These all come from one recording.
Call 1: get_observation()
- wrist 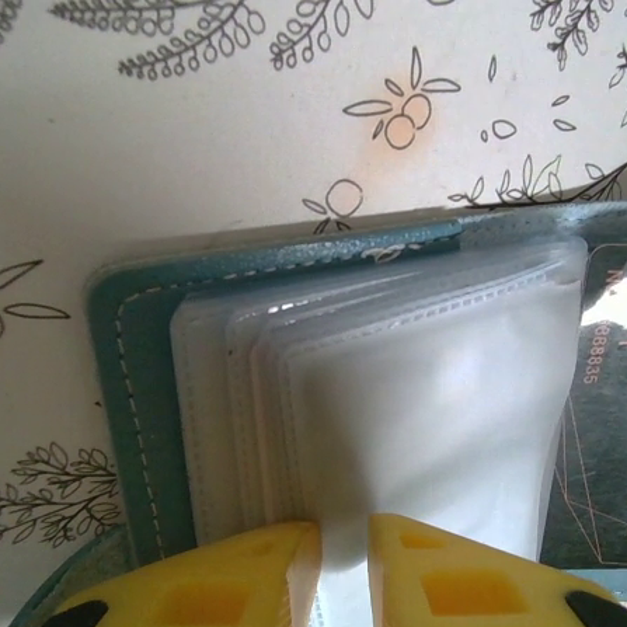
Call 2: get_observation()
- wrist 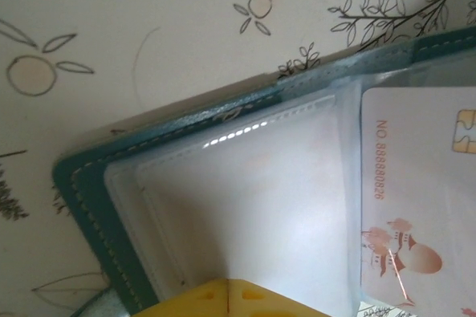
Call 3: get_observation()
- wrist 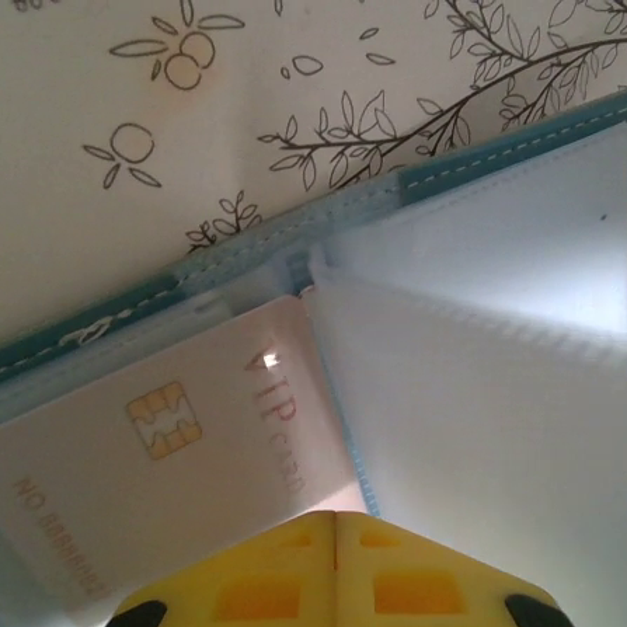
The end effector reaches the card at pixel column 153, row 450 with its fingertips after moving 3 centimetres to the left, 2 centimetres up and 0 centimetres forward.
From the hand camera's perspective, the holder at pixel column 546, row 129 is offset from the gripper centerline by 6 centimetres up.
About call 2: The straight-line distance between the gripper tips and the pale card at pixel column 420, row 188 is 6 centimetres.
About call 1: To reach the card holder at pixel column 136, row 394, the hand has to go left.
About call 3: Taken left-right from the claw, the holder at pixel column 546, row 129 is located 4 centimetres to the right.
